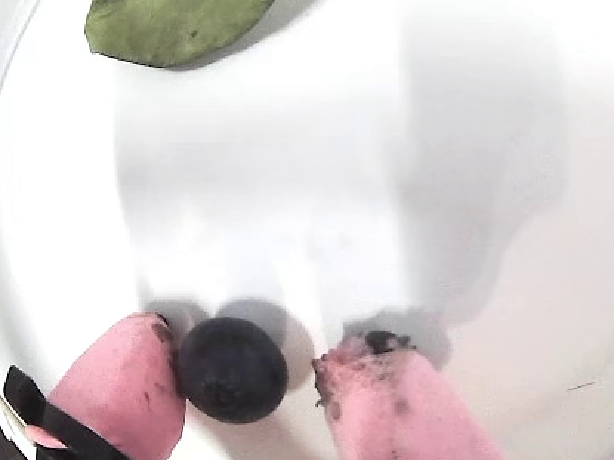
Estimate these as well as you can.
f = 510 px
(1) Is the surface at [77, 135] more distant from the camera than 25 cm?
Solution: nope
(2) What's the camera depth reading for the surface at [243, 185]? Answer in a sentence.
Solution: The depth of the surface at [243, 185] is 12.8 cm.
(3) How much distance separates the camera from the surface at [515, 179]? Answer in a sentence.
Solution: The surface at [515, 179] sits 12.7 cm from the camera.
